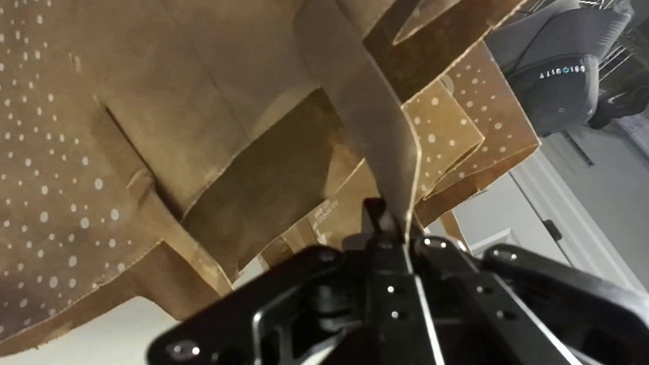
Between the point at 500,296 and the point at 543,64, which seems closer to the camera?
the point at 500,296

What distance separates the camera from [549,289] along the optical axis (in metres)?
0.110

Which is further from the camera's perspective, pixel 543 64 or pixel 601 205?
pixel 601 205

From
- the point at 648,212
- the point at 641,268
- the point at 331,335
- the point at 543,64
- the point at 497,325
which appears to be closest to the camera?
the point at 497,325

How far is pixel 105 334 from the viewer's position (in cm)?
59.7

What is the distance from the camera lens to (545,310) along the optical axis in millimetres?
112

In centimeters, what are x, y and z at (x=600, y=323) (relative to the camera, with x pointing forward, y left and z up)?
(10.2, -6.5, -3.3)

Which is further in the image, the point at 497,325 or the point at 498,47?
the point at 498,47

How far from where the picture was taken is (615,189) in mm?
1907

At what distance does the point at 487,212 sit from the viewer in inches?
68.91

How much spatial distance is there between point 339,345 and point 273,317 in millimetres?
18

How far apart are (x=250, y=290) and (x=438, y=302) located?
5.0 centimetres

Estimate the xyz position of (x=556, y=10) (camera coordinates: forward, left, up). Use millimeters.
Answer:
(689, -366, 273)

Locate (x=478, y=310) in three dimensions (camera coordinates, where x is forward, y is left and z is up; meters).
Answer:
(0.092, -0.033, -0.028)

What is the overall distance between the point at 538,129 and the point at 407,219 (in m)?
0.741

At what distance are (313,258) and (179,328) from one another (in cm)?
4.1

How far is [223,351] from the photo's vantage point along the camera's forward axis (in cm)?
8.6

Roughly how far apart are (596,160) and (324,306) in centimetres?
225.8

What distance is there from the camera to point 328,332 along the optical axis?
4.84 inches

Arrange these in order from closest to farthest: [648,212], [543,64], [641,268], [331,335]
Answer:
[331,335]
[543,64]
[641,268]
[648,212]

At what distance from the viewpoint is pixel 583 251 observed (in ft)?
5.092

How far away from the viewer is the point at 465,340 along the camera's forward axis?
9.2 cm

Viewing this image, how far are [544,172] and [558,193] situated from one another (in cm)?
9.5
